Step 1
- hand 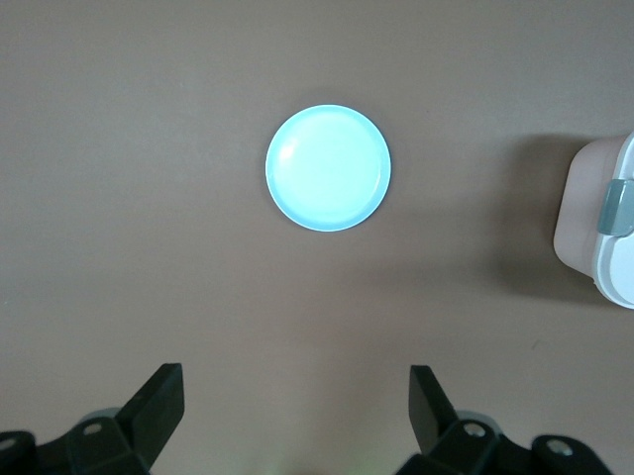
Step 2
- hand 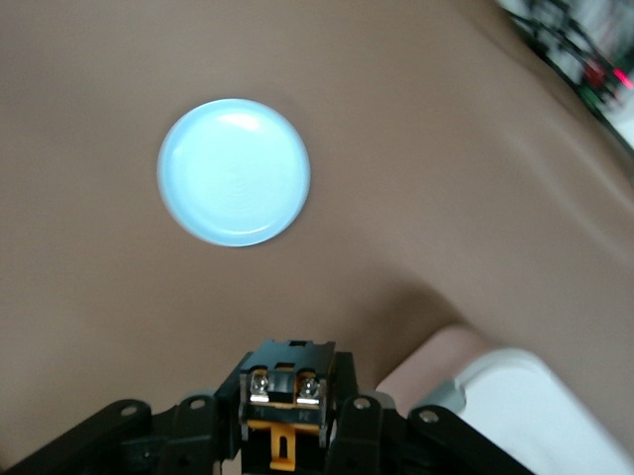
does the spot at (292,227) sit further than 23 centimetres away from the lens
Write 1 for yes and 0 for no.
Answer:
1
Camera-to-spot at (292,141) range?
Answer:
The depth is 49.2 centimetres.
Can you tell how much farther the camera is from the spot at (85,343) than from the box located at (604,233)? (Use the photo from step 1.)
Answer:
It's 19.3 centimetres farther away.
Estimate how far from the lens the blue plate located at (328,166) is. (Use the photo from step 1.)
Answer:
58.3 centimetres from the camera.
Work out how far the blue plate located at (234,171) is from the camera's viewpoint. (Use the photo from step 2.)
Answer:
Looks like 50.1 centimetres.
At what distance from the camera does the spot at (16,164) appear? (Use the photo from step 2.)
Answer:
That's 48.1 centimetres.
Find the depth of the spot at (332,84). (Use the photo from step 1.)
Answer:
Around 56.6 centimetres.
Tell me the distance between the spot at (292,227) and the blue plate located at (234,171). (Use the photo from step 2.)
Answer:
It comes to 10.6 centimetres.
